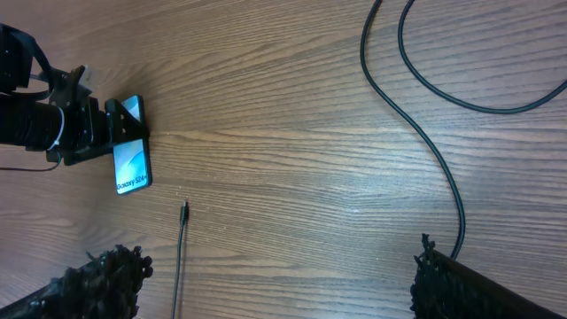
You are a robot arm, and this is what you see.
How far is the surface at <488, 272> from where the picture was taken, in millimetres? A rough figure will do. -> 266
Can you measure the surface at <488, 272> to the surface at <133, 221>, in millimetres? A rough figure will do. -> 475
In this picture, how far from the camera is the surface at <283, 280>, in millimetres? A rough figure will do. -> 347
The surface at <21, 269> — depth, in millimetres? A rough figure will do. -> 581
Find the distance between the surface at <416, 107> and the camera. (in millimetres) A rough figure will do. -> 308
Depth estimate for the surface at <334, 291>, please. (in millimetres) A rough figure will do. -> 322
depth of the surface at <133, 221>
(in millimetres) A rough figure will do. -> 462
Camera-to-surface at <414, 14> range, in millimetres? A rough figure will do. -> 320
